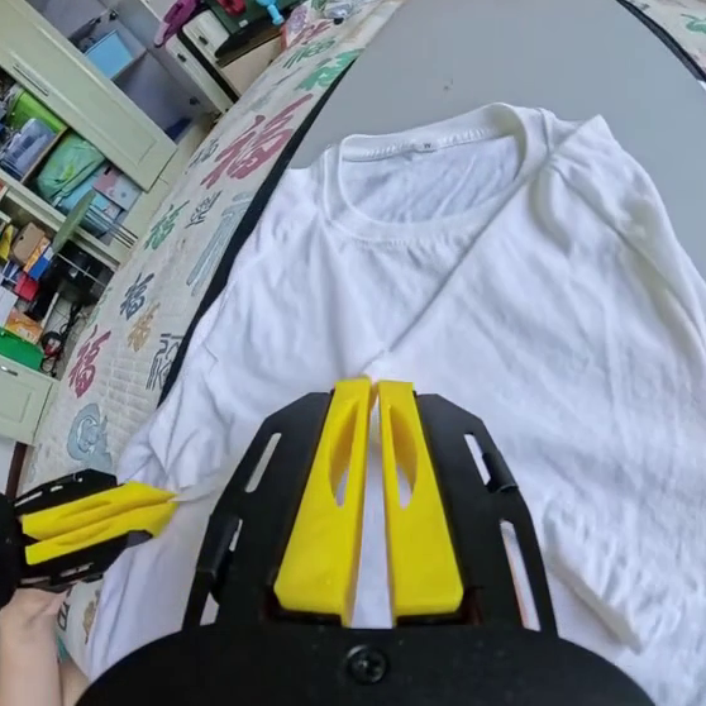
| range to pixel column 564, row 163 (inches) | 12.4 |
| nearer of pixel column 187, row 478 and pixel column 630, row 300 | pixel column 630, row 300 |
| distance pixel column 161, row 376 to pixel column 79, row 630 (inches) | 18.6 |
